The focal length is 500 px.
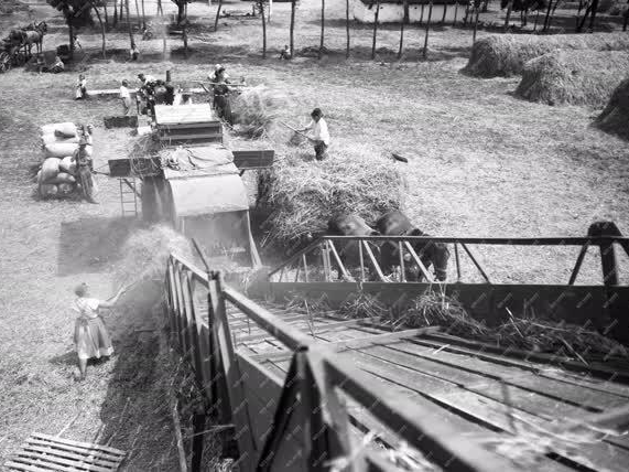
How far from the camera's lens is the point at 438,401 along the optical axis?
313cm

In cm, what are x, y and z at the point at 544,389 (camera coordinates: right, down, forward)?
(150, 100, 324)

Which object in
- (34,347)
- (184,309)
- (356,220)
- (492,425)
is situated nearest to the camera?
(492,425)

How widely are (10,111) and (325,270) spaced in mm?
18460

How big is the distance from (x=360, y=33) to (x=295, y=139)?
2525 cm

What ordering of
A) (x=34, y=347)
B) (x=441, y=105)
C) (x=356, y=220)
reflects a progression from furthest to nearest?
(x=441, y=105), (x=356, y=220), (x=34, y=347)

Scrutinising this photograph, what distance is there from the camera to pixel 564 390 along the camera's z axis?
126 inches

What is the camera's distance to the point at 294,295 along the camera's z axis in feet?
23.7

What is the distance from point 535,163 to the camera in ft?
49.7

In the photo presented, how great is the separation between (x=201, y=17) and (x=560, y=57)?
2942 cm

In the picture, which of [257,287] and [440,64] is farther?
[440,64]

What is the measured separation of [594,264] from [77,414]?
9388 mm

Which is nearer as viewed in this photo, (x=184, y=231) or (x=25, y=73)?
(x=184, y=231)

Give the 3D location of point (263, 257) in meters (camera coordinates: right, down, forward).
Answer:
(-1.06, 0.45, 10.47)

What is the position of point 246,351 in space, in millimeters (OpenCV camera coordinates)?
(-606, 1022, 4437)

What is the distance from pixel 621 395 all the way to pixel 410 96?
21.3 meters

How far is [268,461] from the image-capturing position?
9.57 feet

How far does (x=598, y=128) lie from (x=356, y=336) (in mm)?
17273

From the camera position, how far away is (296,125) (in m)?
17.0

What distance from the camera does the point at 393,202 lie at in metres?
10.2

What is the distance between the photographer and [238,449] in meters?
3.91

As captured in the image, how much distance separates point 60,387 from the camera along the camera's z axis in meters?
7.13

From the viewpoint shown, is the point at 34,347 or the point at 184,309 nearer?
the point at 184,309
